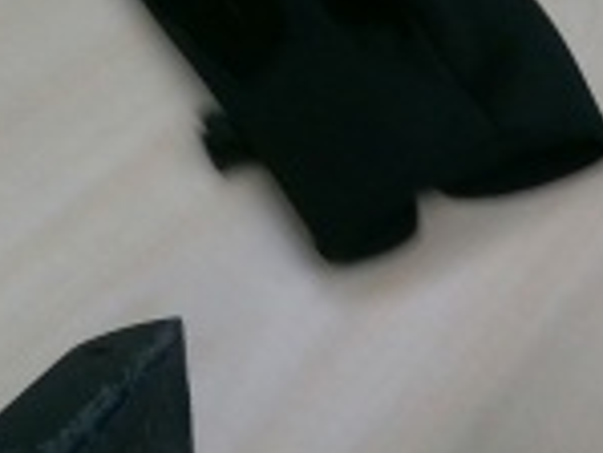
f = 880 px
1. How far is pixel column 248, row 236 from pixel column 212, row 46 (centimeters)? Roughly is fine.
~5 centimeters
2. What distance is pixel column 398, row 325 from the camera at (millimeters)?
~203 millimeters
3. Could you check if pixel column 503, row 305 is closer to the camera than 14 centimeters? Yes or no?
no
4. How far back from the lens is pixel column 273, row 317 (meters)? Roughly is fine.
~0.20 meters
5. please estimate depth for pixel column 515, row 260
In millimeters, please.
~211 millimeters
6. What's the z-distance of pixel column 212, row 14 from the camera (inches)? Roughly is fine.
~9 inches
